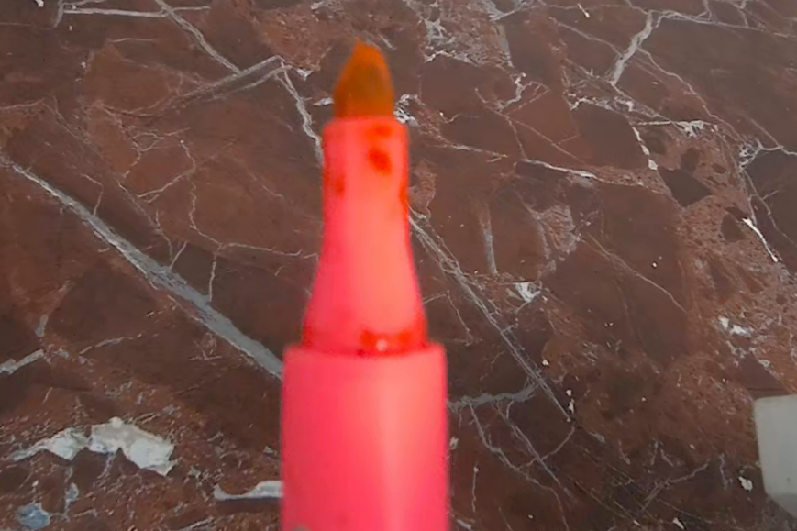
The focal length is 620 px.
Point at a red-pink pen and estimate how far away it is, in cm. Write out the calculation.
Position in the image: (362, 394)
Edges: (281, 402), (445, 401)
Span in the image = sqrt((445 - 281)^2 + (402 - 401)^2) = 164 px
Actual span ≈ 1.4 cm
Depth = focal length * actual span / span in the image = 620 * 1.4 / 164 = 5.3 cm
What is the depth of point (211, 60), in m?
0.32
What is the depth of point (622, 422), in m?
0.28
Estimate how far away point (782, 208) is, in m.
0.36
